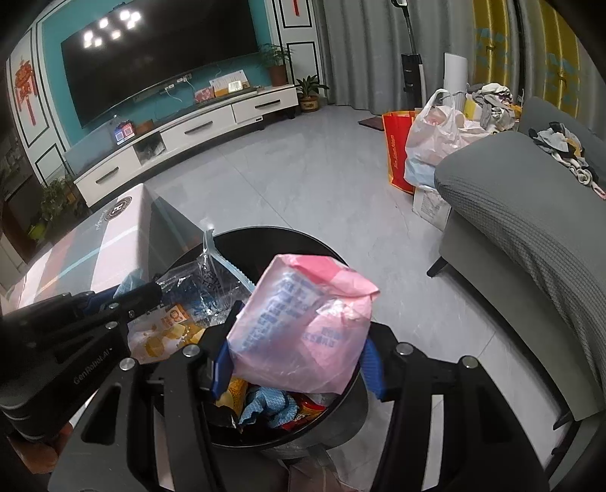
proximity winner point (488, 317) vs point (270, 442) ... Point (270, 442).
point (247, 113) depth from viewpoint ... 167.3 cm.
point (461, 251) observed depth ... 49.5 cm.
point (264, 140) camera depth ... 163.9 cm.
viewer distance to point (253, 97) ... 161.1 cm.
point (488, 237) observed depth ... 36.2 cm.
